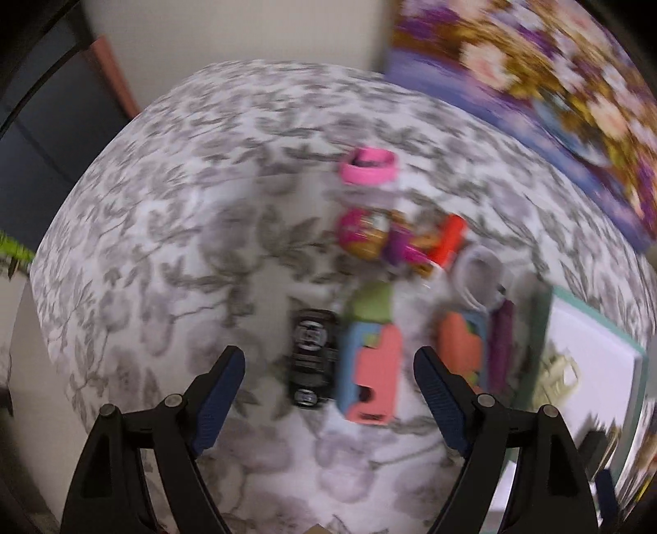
Question: In this image, is the black toy car narrower than 5 centimeters? (Y/N)
Answer: Y

Question: Could you figure out which of the floral cloth at column 188, row 243 and the black toy car is farther away?
Answer: floral cloth

